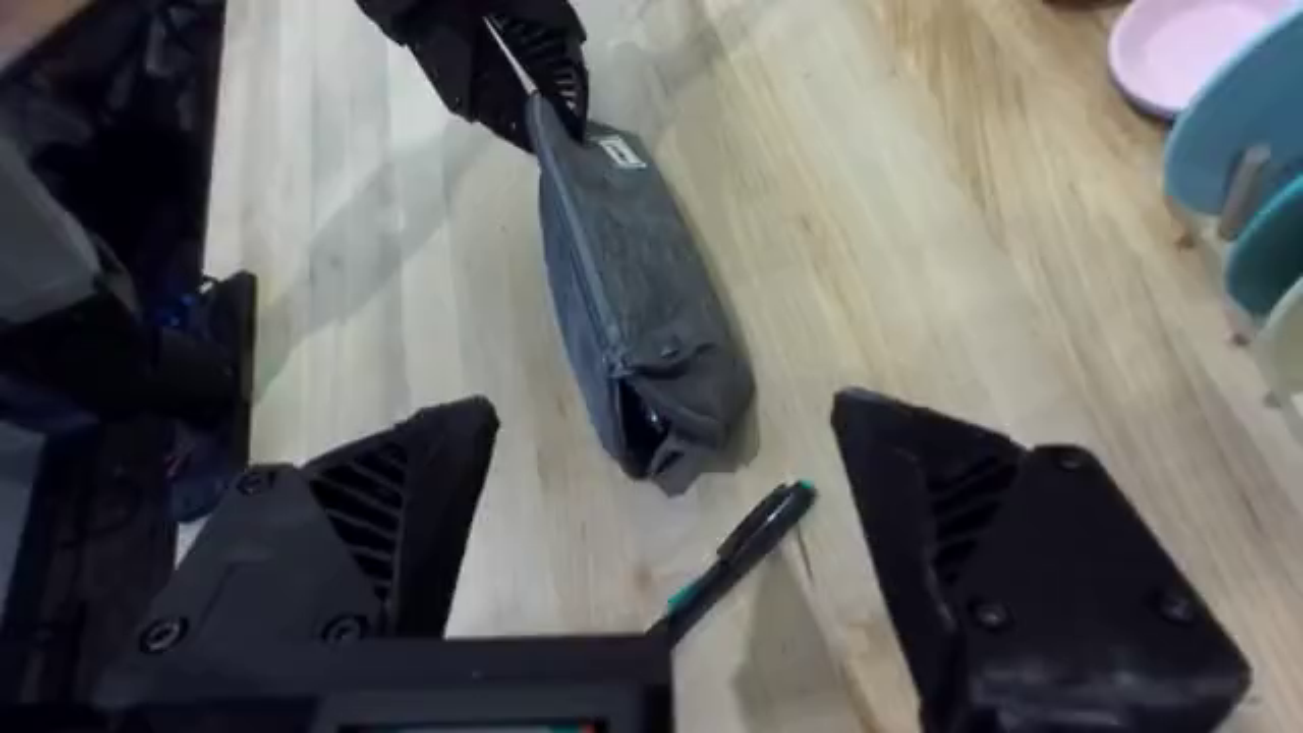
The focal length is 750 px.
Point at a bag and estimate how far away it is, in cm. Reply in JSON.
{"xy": [658, 363], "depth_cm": 33.3}
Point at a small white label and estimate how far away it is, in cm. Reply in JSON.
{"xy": [613, 143], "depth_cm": 44.1}
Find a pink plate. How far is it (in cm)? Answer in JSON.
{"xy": [1177, 37], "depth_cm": 34.7}
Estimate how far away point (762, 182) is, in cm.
43.5
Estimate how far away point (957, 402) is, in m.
0.34
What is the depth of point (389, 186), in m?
0.59
